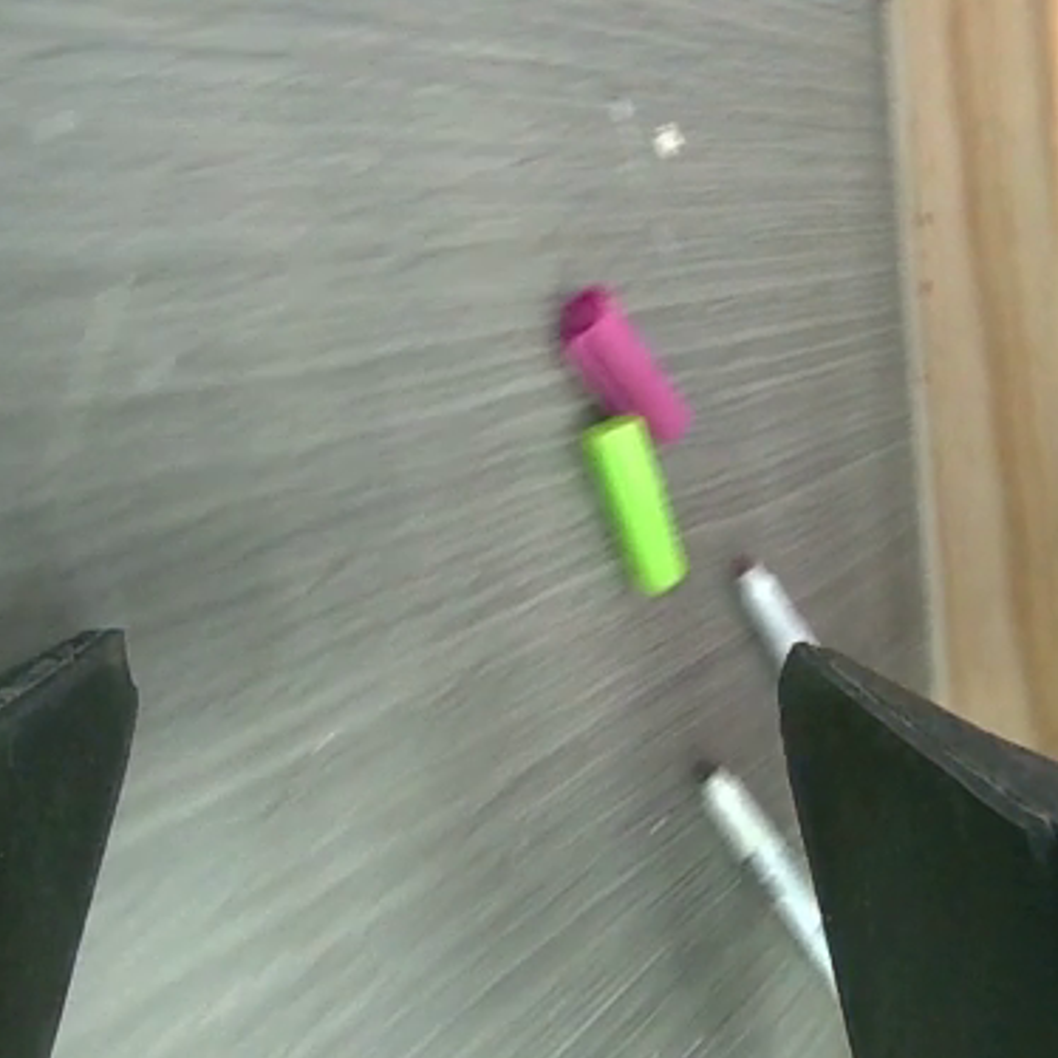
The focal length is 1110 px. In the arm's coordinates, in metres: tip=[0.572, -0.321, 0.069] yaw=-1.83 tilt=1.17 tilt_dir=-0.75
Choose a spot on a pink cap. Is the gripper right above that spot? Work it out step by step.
Pink cap: pixel (623, 363)
Where the gripper would land: (270, 649)
Error right in the image ≈ 0.080 m
Error up in the image ≈ 0.058 m
Image right, in the arm's axes = (cos(yaw), sin(yaw)) = (cos(-1.83), sin(-1.83)) = (-0.256, -0.967)
Image up, in the arm's axes = (-sin(yaw), cos(yaw)) = (0.967, -0.256)
Move = error right × image right + error up × image up = 0.080 × (-0.256, -0.967) + 0.058 × (0.967, -0.256) = (0.036, -0.092) m
New position = tip + move = (0.572, -0.321) + (0.036, -0.092) = (0.608, -0.413) m
Distance to move = √(0.036² + (-0.092)²) = 0.099 m
Lined up (within 0.02 m)? 0.099 ≥ 0.02, so no
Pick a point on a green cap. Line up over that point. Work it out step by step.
Green cap: pixel (635, 504)
Where the gripper would land: (270, 649)
Error right in the image ≈ 0.088 m
Error up in the image ≈ 0.030 m
Image right, in the arm's axes = (cos(yaw), sin(yaw)) = (cos(-1.83), sin(-1.83)) = (-0.256, -0.967)
Image up, in the arm's axes = (-sin(yaw), cos(yaw)) = (0.967, -0.256)
Move = error right × image right + error up × image up = 0.088 × (-0.256, -0.967) + 0.030 × (0.967, -0.256) = (0.006, -0.093) m
New position = tip + move = (0.572, -0.321) + (0.006, -0.093) = (0.578, -0.414) m
Distance to move = √(0.006² + (-0.093)²) = 0.093 m
Lined up to begin with (within 0.02 m)? 0.093 ≥ 0.02, so no
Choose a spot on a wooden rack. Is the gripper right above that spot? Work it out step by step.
Wooden rack: pixel (994, 332)
Where the gripper would land: (270, 649)
Error right in the image ≈ 0.267 m
Error up in the image ≈ 0.099 m
Image right, in the arm's axes = (cos(yaw), sin(yaw)) = (cos(-1.83), sin(-1.83)) = (-0.256, -0.967)
Image up, in the arm's axes = (-sin(yaw), cos(yaw)) = (0.967, -0.256)
Move = error right × image right + error up × image up = 0.267 × (-0.256, -0.967) + 0.099 × (0.967, -0.256) = (0.027, -0.284) m
New position = tip + move = (0.572, -0.321) + (0.027, -0.284) = (0.599, -0.605) m
Distance to move = √(0.027² + (-0.284)²) = 0.285 m
Lined up (within 0.02 m)? 0.285 ≥ 0.02, so no
